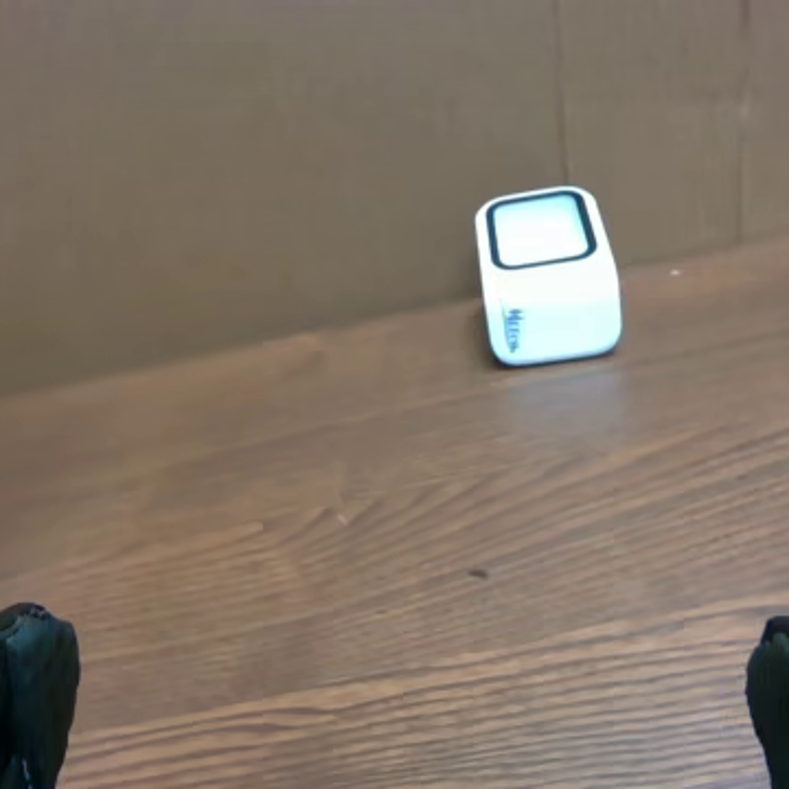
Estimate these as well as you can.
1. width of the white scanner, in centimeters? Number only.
8.9
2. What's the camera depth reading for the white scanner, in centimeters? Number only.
47.9
